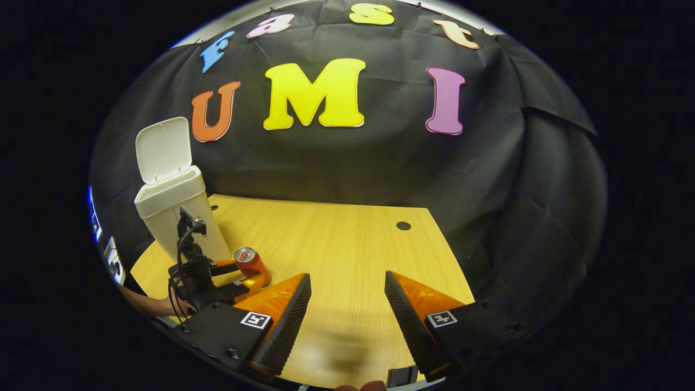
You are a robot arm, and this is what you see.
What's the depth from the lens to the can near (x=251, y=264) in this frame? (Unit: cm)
I'd say 29.5 cm.
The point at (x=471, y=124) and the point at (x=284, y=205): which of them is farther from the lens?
Probably the point at (x=284, y=205).
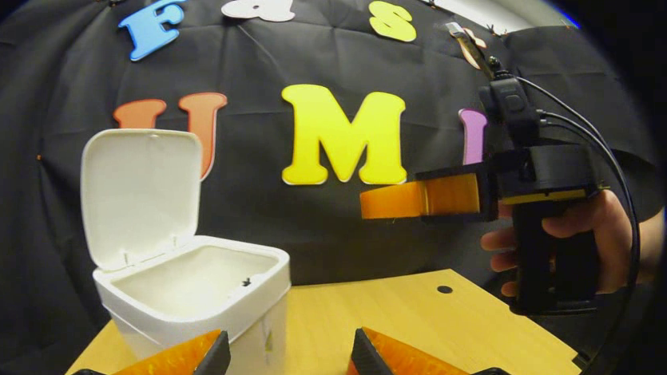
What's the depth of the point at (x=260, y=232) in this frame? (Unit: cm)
I'd say 61.5 cm.
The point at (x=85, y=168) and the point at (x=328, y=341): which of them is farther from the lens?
Probably the point at (x=328, y=341).
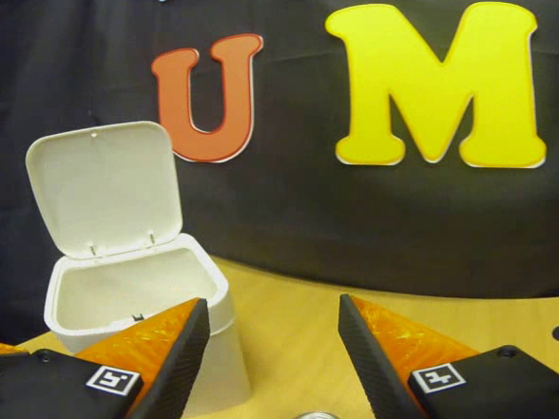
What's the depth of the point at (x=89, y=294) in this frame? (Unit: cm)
I'd say 38.3 cm.
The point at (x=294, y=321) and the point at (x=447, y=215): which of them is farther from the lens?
Probably the point at (x=294, y=321).
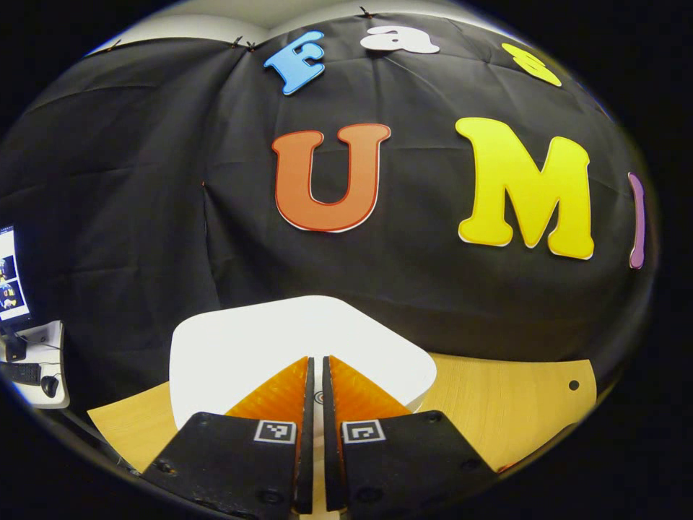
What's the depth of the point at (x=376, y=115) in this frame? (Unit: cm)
I'd say 42.9 cm.
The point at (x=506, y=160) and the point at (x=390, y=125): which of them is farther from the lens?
Probably the point at (x=390, y=125).
